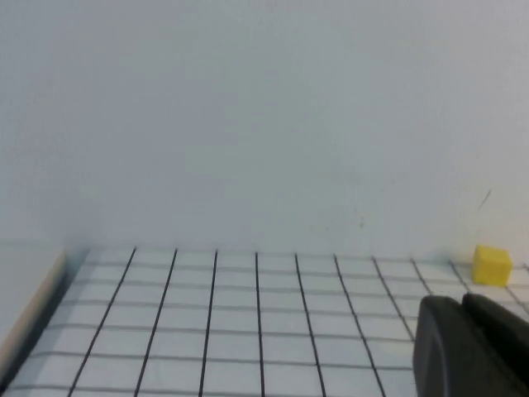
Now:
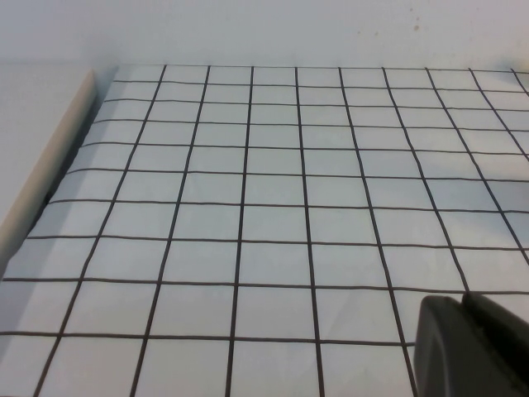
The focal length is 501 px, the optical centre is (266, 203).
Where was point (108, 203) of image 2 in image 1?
[67, 390]
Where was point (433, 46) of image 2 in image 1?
[377, 239]
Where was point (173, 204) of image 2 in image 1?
[132, 392]
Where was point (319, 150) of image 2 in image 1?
[276, 335]
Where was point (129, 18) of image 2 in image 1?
[106, 207]
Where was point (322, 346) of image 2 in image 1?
out of view
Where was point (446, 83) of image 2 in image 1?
[391, 272]
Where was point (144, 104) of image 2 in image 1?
[111, 286]
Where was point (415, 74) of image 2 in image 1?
[363, 262]
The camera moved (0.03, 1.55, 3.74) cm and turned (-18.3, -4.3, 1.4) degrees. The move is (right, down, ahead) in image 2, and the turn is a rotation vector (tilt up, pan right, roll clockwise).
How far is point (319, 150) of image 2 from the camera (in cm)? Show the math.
In image 1: (276, 335)
Lens distortion: small
With the camera's turn undone = (276, 335) rotated by (18.3, 4.3, -1.4) degrees = (314, 171)
Shift in y = 171 - 150 = 21 px
Pixels from centre = 171 - 203 = -32 px
Depth = (focal length · move down - pixels from centre · move ahead) / shift = (501 · 1.55 - (-32) · 3.74) / 21 = (776.55 - (-119.68)) / 21 = 896.23 / 21 = 42.7 cm
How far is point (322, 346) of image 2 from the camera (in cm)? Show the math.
In image 1: out of view, so can't triangulate
Estimated depth ≈ 27.5 cm
